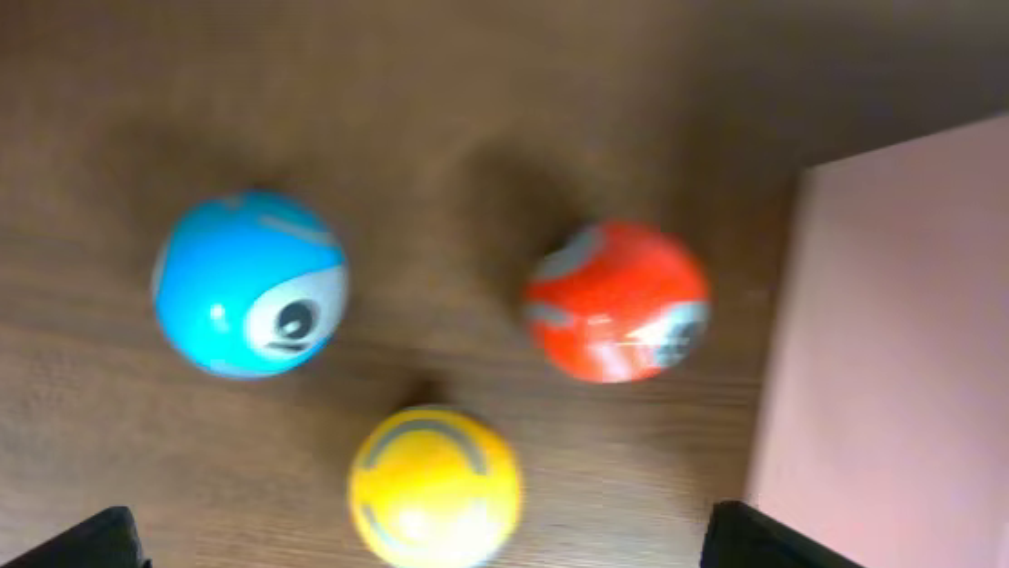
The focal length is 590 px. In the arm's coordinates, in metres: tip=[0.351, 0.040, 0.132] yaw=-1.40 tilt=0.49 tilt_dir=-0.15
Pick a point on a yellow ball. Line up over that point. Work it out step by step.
Yellow ball: pixel (434, 483)
Spot straight below the gripper: (374, 430)
Offset right in the picture ≈ 0.018 m
Offset up in the picture ≈ -0.014 m
Picture right, in the arm's axes = (cos(yaw), sin(yaw)) = (cos(-1.40), sin(-1.40)) = (0.170, -0.985)
Picture up, in the arm's axes = (-sin(yaw), cos(yaw)) = (0.985, 0.170)
Move = offset right · picture right + offset up · picture up = 0.018 · (0.170, -0.985) + (-0.014) · (0.985, 0.170) = (-0.011, -0.020) m
New position = tip + move = (0.351, 0.040) + (-0.011, -0.020) = (0.340, 0.020) m
Length of the move = √((-0.011)² + (-0.020)²) = 0.023 m
Lined up to begin with (within 0.02 m)? 0.023 ≥ 0.02, so no
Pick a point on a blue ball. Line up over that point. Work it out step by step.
Blue ball: pixel (249, 287)
Spot straight below the gripper: (374, 430)
Offset right in the picture ≈ -0.040 m
Offset up in the picture ≈ 0.045 m
Picture right, in the arm's axes = (cos(yaw), sin(yaw)) = (cos(-1.40), sin(-1.40)) = (0.170, -0.985)
Picture up, in the arm's axes = (-sin(yaw), cos(yaw)) = (0.985, 0.170)
Move = offset right · picture right + offset up · picture up = -0.040 · (0.170, -0.985) + 0.045 · (0.985, 0.170) = (0.038, 0.047) m
New position = tip + move = (0.351, 0.040) + (0.038, 0.047) = (0.389, 0.087) m
Length of the move = √(0.038² + 0.047²) = 0.060 m
Lined up to begin with (within 0.02 m)? 0.060 ≥ 0.02, so no
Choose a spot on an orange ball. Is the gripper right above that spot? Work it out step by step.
Orange ball: pixel (616, 293)
Spot straight below the gripper: (374, 430)
Offset right in the picture ≈ 0.077 m
Offset up in the picture ≈ 0.048 m
Picture right, in the arm's axes = (cos(yaw), sin(yaw)) = (cos(-1.40), sin(-1.40)) = (0.170, -0.985)
Picture up, in the arm's axes = (-sin(yaw), cos(yaw)) = (0.985, 0.170)
Move = offset right · picture right + offset up · picture up = 0.077 · (0.170, -0.985) + 0.048 · (0.985, 0.170) = (0.060, -0.068) m
New position = tip + move = (0.351, 0.040) + (0.060, -0.068) = (0.411, -0.028) m
Length of the move = √(0.060² + (-0.068)²) = 0.091 m
Lined up (within 0.02 m)? 0.091 ≥ 0.02, so no
